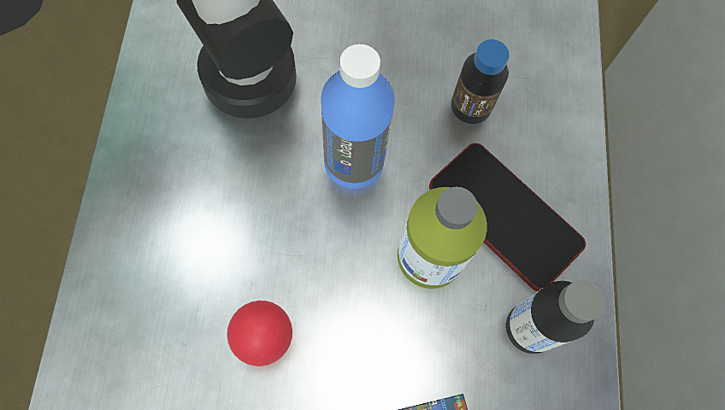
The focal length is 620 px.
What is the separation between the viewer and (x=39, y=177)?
1.37 m

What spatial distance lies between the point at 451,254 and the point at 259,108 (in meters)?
0.26

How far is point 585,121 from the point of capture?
65.9 cm

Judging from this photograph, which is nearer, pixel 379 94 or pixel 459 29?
pixel 379 94

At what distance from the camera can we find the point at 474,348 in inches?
22.59

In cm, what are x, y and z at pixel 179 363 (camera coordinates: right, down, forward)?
(-16.6, 14.3, 55.9)

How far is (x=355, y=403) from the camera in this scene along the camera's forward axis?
0.55m

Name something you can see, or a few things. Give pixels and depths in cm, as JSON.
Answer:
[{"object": "bottle", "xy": [356, 119], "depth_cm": 49.5}]

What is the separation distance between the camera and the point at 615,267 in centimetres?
135.2

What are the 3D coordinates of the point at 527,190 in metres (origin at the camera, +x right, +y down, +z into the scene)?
(0.166, -0.015, 0.621)

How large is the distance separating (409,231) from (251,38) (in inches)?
8.44

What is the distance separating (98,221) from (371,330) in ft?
0.93

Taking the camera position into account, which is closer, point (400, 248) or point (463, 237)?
point (463, 237)

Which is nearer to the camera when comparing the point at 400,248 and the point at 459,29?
the point at 400,248

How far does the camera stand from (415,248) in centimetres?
50.8

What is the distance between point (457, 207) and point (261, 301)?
0.640 ft

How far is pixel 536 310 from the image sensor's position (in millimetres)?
493

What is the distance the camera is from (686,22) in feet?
3.75
